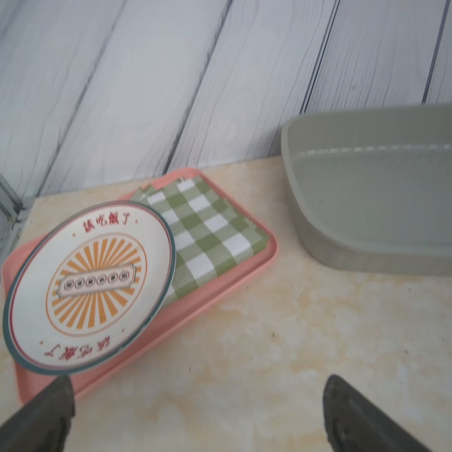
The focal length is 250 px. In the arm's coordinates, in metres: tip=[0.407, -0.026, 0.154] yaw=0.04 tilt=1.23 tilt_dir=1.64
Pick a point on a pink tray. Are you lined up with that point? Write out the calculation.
Pink tray: at (195, 303)
Spot straight below the gripper: (207, 439)
Error right in the image ~ -0.006 m
Error up in the image ~ 0.106 m
Image right, in the arm's axes = (cos(yaw), sin(yaw)) = (cos(0.04), sin(0.04)) = (0.999, 0.040)
Image up, in the arm's axes = (-sin(yaw), cos(yaw)) = (-0.040, 0.999)
Move = error right * image right + error up * image up = -0.006 * (0.999, 0.040) + 0.106 * (-0.040, 0.999) = (-0.010, 0.106) m
Target = tip + move = (0.407, -0.026) + (-0.010, 0.106) = (0.397, 0.080) m
Length of the move = sqrt((-0.010)**2 + 0.106**2) = 0.106 m
Lined up (within 0.02 m)? 0.106 >= 0.02, so no
